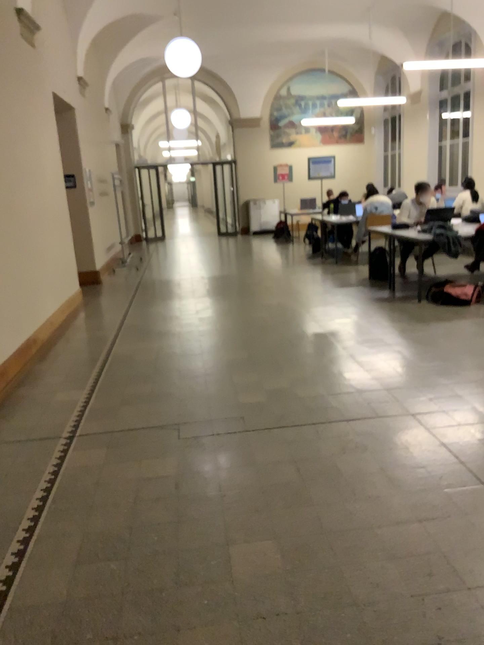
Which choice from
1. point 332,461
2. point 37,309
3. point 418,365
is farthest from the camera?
point 37,309

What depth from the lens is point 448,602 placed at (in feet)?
5.84

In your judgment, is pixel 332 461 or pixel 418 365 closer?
pixel 332 461

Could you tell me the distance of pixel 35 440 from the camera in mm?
3180

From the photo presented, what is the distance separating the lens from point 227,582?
76.7 inches

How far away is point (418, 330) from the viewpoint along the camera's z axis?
184 inches

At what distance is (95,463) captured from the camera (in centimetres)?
286

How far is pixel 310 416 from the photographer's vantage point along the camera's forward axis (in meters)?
3.23

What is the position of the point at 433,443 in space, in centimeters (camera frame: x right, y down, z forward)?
(99, 66, 279)

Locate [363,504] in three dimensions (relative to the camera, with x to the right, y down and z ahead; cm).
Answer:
(53, 82, 234)

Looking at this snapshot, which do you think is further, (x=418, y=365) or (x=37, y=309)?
(x=37, y=309)

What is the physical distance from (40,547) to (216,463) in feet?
2.99

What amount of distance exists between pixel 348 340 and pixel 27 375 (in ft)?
8.68

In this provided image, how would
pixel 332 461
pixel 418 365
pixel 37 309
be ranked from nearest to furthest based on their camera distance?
pixel 332 461
pixel 418 365
pixel 37 309

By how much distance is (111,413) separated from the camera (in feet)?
11.4

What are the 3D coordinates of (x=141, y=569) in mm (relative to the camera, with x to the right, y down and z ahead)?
(-377, 960, 2041)

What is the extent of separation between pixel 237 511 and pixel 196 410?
114 cm

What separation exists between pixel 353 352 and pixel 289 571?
97.7 inches

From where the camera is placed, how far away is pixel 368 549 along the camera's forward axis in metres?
2.05

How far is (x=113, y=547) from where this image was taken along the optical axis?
2.18 meters

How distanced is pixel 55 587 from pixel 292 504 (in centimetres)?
100

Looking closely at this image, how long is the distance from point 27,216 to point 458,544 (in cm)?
432

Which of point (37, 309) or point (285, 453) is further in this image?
point (37, 309)
